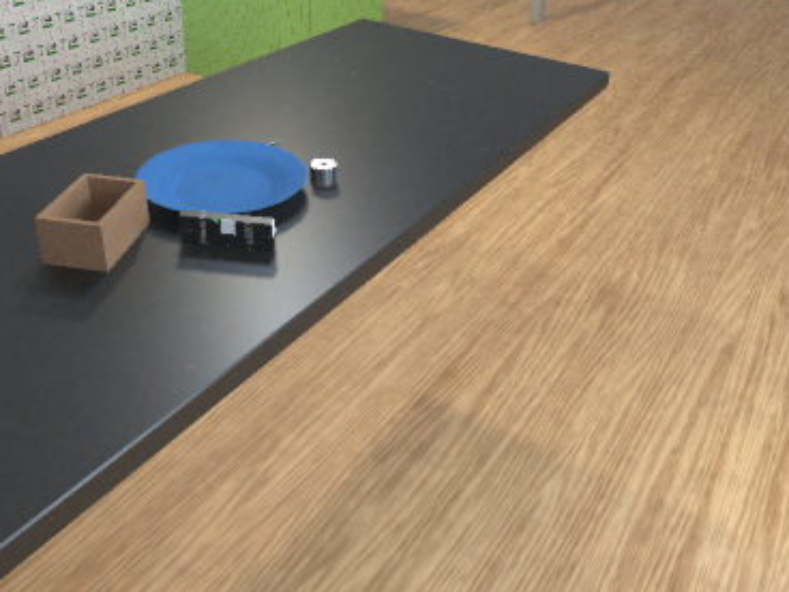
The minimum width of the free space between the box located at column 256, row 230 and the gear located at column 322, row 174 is 15 centimeters.
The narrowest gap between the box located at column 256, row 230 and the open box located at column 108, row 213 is 5 centimeters.
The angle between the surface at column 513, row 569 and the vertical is 90°.
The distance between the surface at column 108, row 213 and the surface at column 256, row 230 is 15 centimeters.
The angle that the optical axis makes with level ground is 34°.
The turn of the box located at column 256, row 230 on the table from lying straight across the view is 6°.
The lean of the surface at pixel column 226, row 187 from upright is 90°.
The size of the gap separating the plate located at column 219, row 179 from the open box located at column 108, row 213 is 1 centimeter.
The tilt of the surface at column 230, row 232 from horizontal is 89°.
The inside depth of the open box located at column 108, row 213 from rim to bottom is 5 centimeters.
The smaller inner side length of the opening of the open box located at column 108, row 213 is 6 centimeters.
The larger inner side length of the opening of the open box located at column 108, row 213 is 9 centimeters.
